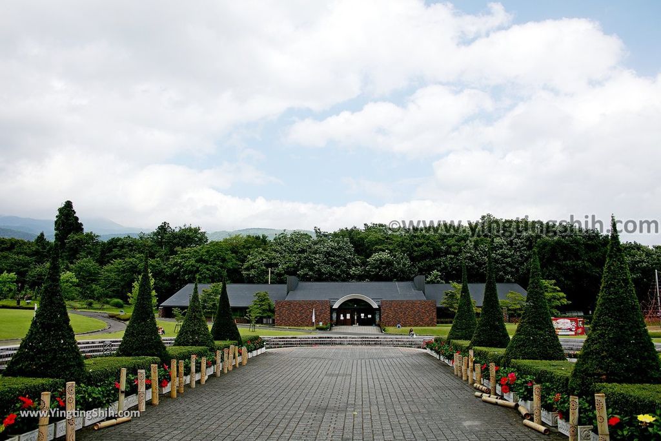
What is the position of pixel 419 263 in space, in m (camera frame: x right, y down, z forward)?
(12.81, 6.10, 69.38)

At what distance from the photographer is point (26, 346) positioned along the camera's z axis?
1046cm

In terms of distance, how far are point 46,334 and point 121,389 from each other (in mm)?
2096

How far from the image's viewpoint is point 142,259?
7050cm

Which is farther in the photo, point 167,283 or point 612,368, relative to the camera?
point 167,283

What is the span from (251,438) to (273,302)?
150 feet

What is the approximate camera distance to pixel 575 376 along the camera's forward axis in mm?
10055

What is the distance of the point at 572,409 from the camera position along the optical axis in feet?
29.0

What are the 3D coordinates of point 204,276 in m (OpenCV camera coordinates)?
(-17.92, 8.02, 69.12)

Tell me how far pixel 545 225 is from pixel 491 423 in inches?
2487

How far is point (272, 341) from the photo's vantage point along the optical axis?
35.7 metres

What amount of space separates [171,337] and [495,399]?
2706 centimetres

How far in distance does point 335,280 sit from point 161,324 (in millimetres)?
27159

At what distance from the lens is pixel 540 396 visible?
10727 mm

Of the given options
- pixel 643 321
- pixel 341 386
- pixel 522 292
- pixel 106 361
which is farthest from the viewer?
pixel 522 292

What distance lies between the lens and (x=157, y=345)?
50.7 feet

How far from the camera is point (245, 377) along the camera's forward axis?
18.6 meters

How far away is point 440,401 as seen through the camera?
13.6 meters

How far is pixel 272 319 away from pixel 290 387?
131 ft

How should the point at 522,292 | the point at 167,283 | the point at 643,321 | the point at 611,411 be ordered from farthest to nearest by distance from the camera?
the point at 167,283 > the point at 522,292 > the point at 643,321 > the point at 611,411

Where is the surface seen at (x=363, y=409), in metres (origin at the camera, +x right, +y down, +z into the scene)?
(0.85, 4.81, 12.31)

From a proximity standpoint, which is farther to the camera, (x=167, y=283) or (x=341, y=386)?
(x=167, y=283)

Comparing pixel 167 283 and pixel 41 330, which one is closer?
pixel 41 330
